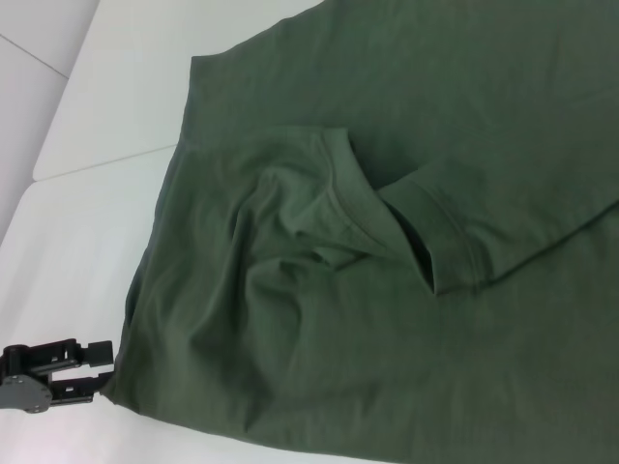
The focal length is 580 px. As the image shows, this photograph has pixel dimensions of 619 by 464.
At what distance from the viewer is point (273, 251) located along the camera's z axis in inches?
18.47

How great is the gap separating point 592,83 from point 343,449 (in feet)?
0.85

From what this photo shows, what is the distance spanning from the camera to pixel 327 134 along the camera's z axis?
1.523ft

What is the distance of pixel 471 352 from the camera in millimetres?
326

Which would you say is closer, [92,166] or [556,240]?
[556,240]

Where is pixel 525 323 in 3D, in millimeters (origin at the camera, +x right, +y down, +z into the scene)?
(111, 47, 311)

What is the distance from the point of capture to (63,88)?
38.12 inches

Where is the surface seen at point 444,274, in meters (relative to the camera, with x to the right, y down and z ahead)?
(0.072, 0.022, 0.328)

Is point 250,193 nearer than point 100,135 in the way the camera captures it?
Yes

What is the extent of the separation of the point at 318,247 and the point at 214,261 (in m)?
0.12

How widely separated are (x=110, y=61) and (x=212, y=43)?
258 mm

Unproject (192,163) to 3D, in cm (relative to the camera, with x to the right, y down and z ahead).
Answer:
(-12.4, -7.1, 59.7)

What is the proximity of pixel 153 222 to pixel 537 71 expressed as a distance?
39.9cm

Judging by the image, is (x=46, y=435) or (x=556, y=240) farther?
(x=46, y=435)

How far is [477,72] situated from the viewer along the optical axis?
404 millimetres

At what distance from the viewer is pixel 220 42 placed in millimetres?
671

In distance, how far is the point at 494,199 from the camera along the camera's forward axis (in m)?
0.34

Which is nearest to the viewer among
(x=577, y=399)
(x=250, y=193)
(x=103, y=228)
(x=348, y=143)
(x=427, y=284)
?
(x=577, y=399)

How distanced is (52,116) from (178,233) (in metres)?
0.52

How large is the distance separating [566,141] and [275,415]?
0.25 metres

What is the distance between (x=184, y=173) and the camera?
1.965ft

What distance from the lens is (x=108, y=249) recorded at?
2.123 feet

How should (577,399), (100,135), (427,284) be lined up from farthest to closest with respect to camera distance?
1. (100,135)
2. (427,284)
3. (577,399)
